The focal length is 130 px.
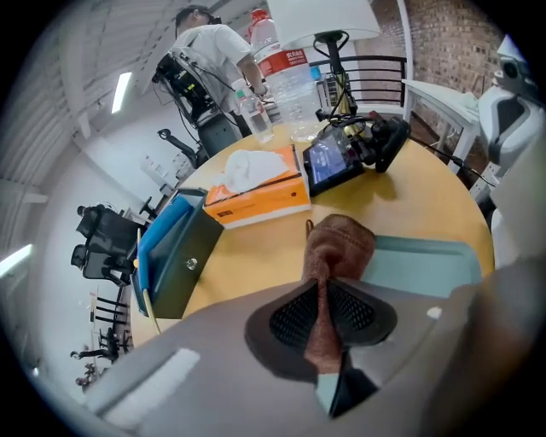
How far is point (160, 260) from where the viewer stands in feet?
0.566

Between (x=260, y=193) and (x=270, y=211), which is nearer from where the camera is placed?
(x=260, y=193)

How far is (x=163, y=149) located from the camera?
8.741ft

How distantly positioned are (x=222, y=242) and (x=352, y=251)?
0.210 m

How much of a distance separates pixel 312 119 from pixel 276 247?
0.970 feet

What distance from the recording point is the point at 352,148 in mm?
154

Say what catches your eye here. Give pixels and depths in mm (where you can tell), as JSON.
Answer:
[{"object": "bottle", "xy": [286, 77]}, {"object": "orange box", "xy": [255, 197], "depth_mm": 163}]

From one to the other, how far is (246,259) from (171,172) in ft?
13.891

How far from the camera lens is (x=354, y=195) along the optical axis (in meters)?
0.178

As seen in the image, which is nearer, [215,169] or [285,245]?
[285,245]

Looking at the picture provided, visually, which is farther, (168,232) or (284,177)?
(168,232)

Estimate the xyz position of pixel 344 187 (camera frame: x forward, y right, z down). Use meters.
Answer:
(0.191, 0.113, -0.048)

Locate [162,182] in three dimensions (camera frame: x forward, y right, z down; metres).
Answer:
(2.813, -3.069, -0.950)

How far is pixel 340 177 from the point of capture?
164mm

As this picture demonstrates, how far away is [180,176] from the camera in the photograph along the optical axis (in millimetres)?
3165

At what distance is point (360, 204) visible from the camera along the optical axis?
6.58 inches

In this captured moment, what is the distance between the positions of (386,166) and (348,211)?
0.323 ft

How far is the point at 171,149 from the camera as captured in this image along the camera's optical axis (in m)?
2.852
